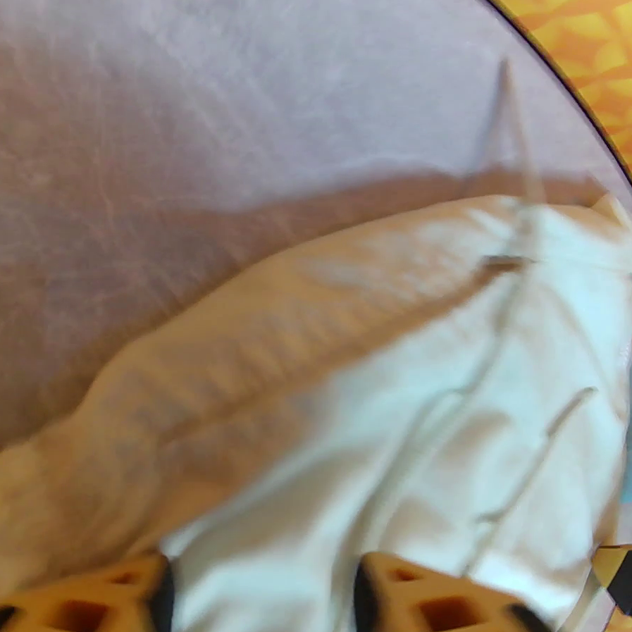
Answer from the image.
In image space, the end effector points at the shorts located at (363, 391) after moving up.
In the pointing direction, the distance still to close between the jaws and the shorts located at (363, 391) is 4.1 cm.
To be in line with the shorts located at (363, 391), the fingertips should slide 3.8 cm to the right.
